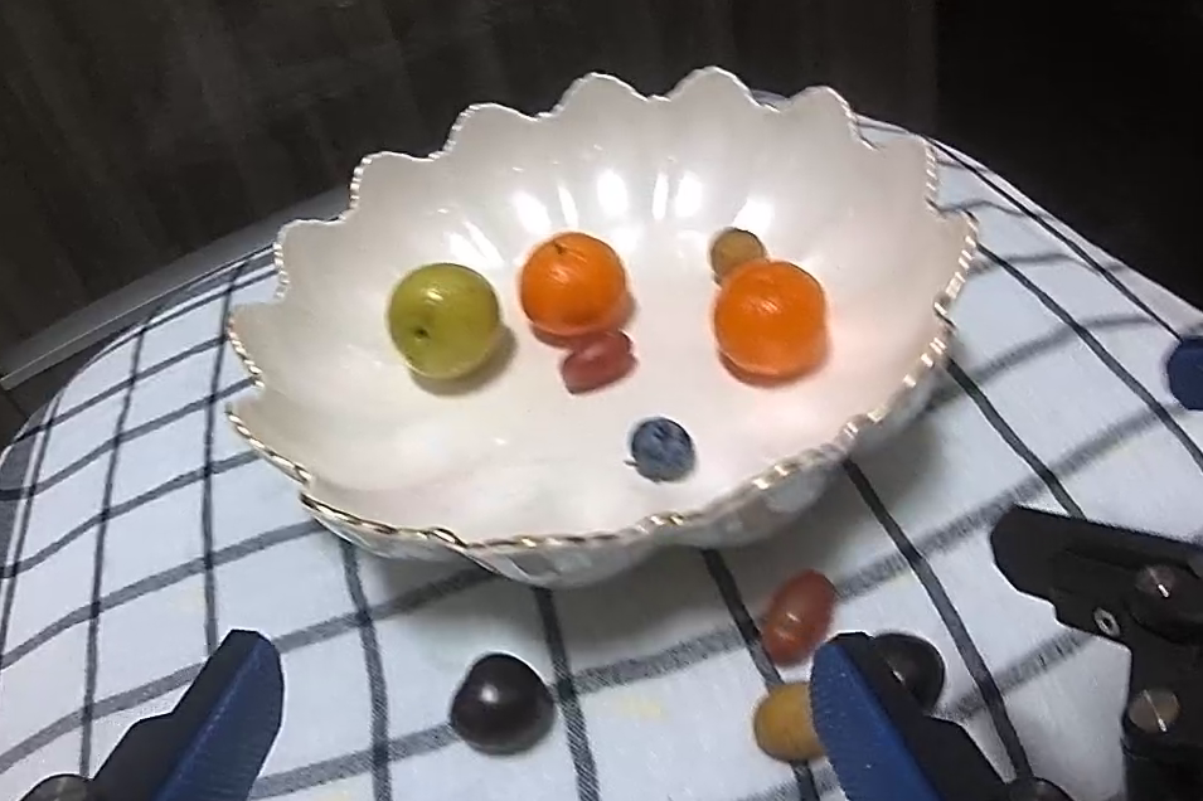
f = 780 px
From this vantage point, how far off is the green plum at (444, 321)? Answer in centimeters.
I'd estimate 30.4 cm.
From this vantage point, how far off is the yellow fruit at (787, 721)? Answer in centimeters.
I'd estimate 18.8 cm.
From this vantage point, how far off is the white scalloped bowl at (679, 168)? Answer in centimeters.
I'd estimate 36.8 cm.
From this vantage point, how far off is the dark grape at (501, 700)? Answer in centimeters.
I'd estimate 21.1 cm.
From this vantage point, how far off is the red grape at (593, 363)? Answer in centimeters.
I'd estimate 30.0 cm.
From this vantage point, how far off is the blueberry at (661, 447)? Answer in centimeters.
I'd estimate 26.0 cm.
